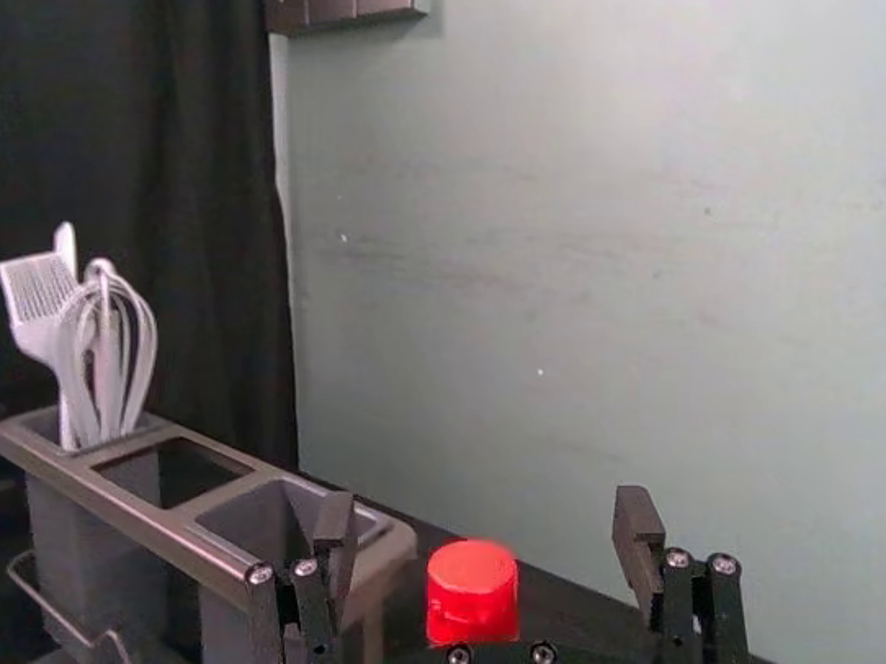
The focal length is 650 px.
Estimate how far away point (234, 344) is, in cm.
96.7
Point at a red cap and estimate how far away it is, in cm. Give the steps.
Location: (471, 574)
Edge pixels: (427, 592), (517, 592)
Span in the image = 517 - 427 = 90 px
Real span ~ 2.8 cm
Depth = focal length * real span / span in the image = 650 * 2.8 / 90 = 20.2 cm
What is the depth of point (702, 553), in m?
0.701
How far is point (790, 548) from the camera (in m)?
0.646
